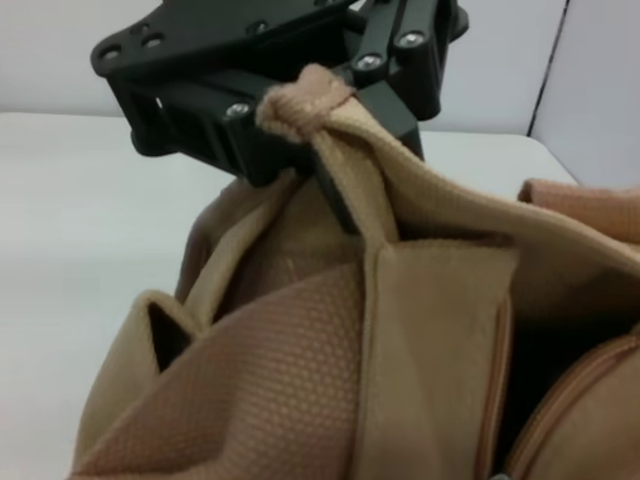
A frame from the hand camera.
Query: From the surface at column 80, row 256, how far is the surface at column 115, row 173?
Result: Around 13.6 cm.
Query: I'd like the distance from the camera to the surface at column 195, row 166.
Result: Around 72.2 cm.
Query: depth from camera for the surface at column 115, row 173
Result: Around 69.1 cm.
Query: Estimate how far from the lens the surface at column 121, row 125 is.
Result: Around 77.2 cm.
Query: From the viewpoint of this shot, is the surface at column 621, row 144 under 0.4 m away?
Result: No.
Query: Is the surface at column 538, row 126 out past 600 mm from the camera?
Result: Yes.
